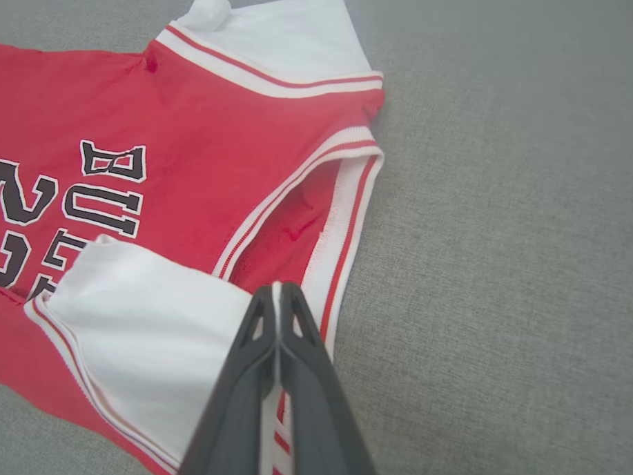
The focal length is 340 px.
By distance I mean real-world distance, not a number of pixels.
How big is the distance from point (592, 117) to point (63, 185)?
336 millimetres

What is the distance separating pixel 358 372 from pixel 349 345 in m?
0.01

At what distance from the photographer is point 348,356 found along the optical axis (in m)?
0.16

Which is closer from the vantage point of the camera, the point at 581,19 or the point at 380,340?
the point at 380,340

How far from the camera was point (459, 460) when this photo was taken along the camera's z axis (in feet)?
0.48

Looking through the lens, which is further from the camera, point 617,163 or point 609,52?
point 609,52

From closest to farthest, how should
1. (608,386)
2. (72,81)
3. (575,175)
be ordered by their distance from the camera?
(608,386), (575,175), (72,81)

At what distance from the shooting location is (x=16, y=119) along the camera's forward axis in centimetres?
23.4

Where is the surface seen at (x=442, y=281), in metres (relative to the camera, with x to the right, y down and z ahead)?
(0.060, 0.021, 0.173)

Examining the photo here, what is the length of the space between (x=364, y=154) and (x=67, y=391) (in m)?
0.20

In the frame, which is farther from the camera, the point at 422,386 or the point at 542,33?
the point at 542,33

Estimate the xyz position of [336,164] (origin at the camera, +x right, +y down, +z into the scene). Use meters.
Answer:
(0.011, -0.041, 0.195)

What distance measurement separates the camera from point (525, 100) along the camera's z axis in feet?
0.74

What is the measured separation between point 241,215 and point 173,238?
43 mm

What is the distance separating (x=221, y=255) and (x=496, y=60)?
224 millimetres

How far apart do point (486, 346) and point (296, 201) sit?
115 mm

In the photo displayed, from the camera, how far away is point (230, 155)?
8.23 inches

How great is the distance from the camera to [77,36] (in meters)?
0.27

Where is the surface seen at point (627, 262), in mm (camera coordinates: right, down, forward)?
(149, 12, 179)

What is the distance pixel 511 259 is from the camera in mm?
179

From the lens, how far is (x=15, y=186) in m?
0.21

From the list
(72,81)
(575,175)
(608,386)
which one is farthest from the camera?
(72,81)

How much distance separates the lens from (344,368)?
0.515ft
